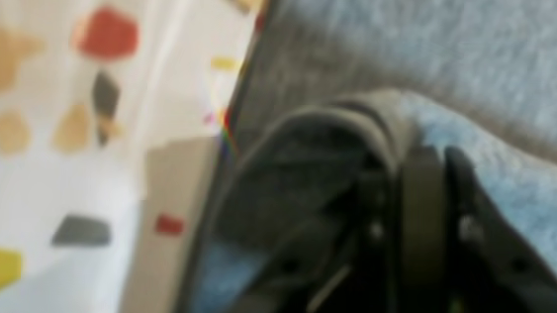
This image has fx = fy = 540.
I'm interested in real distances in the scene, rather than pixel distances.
The point at (x=445, y=245) and the point at (x=222, y=56) sit about 8.6 centimetres from each other.
Looking through the camera, the point at (x=222, y=56) is about 15.6 centimetres away.
The picture puts the point at (x=129, y=217) at a depth of 14.9 centimetres.
Of the point at (x=496, y=133) and the point at (x=25, y=88), the one farther from the camera is the point at (x=496, y=133).
Between the point at (x=494, y=171) and the point at (x=445, y=245), the one that comes first in depth is the point at (x=445, y=245).
